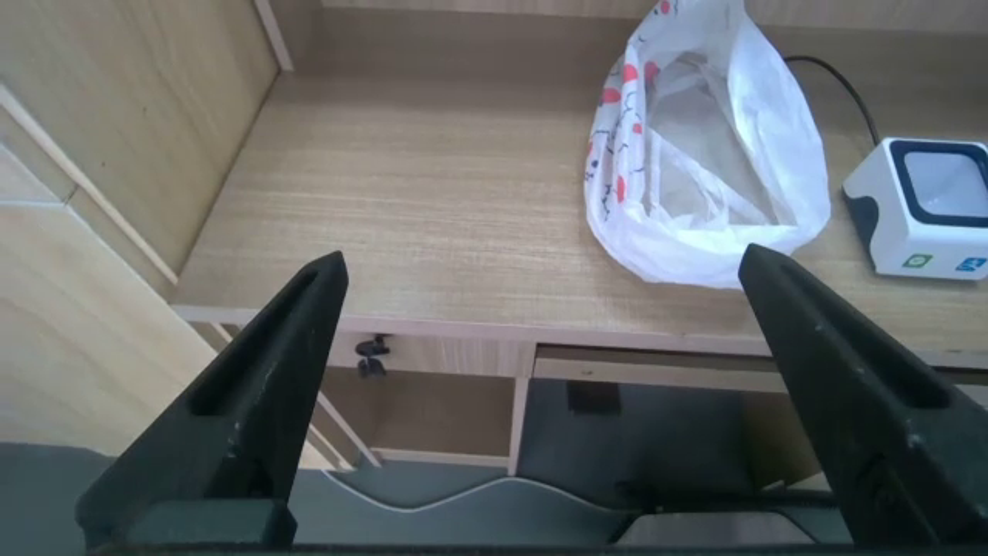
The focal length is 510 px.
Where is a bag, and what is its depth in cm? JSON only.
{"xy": [704, 184], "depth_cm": 50.2}
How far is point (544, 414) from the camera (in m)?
1.110
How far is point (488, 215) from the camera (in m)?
0.483
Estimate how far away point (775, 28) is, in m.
0.671
